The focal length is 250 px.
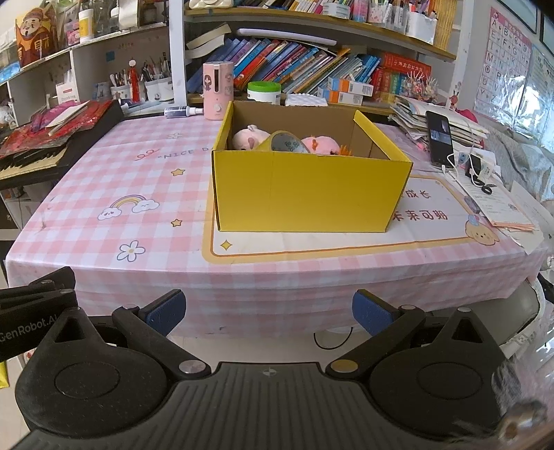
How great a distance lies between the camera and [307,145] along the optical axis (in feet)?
1.181

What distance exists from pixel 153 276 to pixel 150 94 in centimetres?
83.0

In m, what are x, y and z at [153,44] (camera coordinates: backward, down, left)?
(-0.772, -0.746, 0.455)

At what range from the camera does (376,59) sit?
710 mm

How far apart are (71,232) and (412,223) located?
1.845ft

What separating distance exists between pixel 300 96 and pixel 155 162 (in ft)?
1.556

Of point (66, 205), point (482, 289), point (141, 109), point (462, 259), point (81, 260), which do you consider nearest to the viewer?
point (81, 260)

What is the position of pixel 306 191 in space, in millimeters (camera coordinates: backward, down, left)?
(-306, -46, -48)

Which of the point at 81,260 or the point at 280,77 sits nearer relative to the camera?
the point at 81,260

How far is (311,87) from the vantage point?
0.775 metres

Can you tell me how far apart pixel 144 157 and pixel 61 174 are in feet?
0.837

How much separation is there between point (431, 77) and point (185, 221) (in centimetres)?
102.7

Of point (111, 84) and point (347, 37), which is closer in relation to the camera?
point (347, 37)

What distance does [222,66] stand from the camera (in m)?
0.576

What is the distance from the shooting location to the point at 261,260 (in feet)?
1.044

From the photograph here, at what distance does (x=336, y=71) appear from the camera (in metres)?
0.739

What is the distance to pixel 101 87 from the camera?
74.0 centimetres

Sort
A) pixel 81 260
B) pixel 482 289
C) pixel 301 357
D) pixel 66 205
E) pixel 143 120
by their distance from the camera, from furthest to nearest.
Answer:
pixel 301 357 > pixel 143 120 > pixel 482 289 > pixel 66 205 > pixel 81 260

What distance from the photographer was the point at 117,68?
2.644ft

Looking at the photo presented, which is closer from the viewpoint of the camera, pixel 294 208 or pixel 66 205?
pixel 294 208

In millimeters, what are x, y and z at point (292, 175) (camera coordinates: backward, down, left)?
(-290, -62, -29)

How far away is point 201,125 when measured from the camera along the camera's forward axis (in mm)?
645

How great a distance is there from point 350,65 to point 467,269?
741mm
